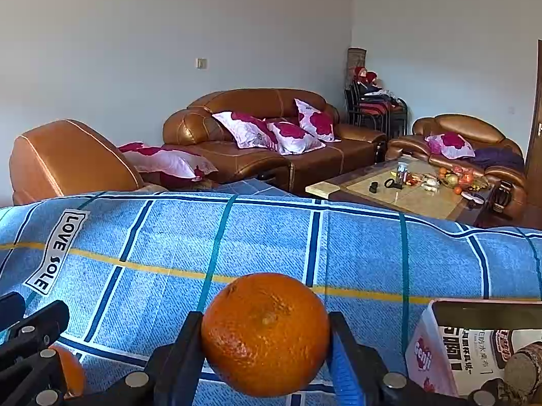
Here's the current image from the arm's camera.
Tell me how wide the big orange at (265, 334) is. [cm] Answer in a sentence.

To grasp the big orange at (265, 334), the gripper must open about 4.2 cm.

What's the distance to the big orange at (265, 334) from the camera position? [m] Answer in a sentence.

From the viewpoint of this photo, the big orange at (265, 334) is 0.092 m away.

